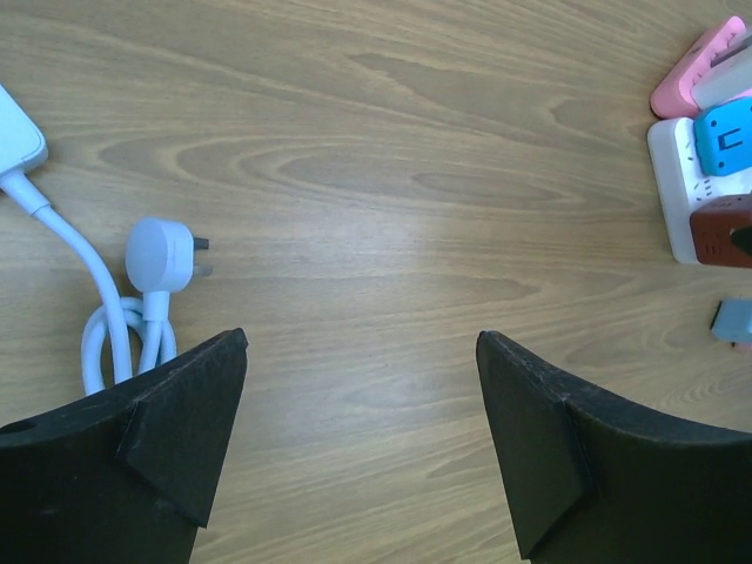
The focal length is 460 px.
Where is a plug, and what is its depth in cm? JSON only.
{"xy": [160, 247], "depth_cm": 20.9}
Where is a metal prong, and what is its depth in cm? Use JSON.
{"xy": [205, 246], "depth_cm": 24.9}
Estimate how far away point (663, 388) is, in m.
0.485
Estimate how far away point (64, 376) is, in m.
0.222
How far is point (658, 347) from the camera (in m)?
0.477
